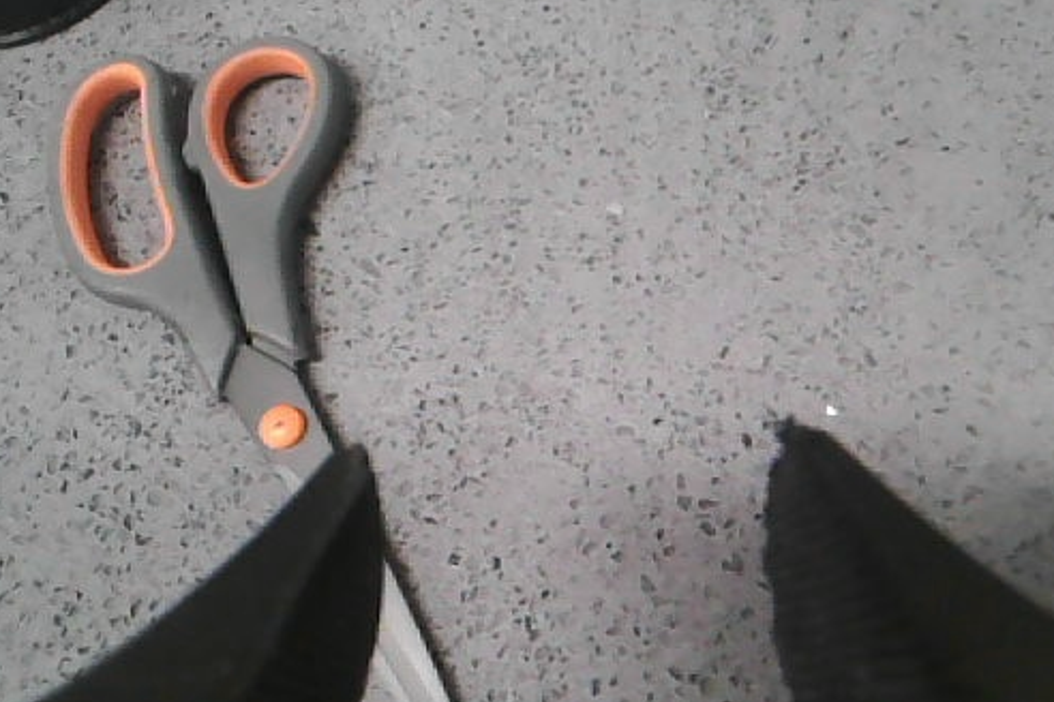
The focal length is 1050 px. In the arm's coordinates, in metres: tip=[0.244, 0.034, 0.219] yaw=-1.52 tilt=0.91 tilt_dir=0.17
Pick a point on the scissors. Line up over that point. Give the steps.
Scissors: at (221, 277)
Spot straight below the gripper: (670, 666)
Error right in the image ~ -0.100 m
Error up in the image ~ 0.090 m
Image right, in the arm's axes = (cos(yaw), sin(yaw)) = (cos(-1.52), sin(-1.52)) = (0.051, -0.999)
Image up, in the arm's axes = (-sin(yaw), cos(yaw)) = (0.999, 0.051)
Move = error right * image right + error up * image up = -0.100 * (0.051, -0.999) + 0.090 * (0.999, 0.051) = (0.085, 0.104) m
Goal = tip + move = (0.244, 0.034) + (0.085, 0.104) = (0.329, 0.138) m
Length of the move = sqrt(0.085**2 + 0.104**2) = 0.134 m
Lined up already (within 0.02 m)? 0.134 >= 0.02, so no
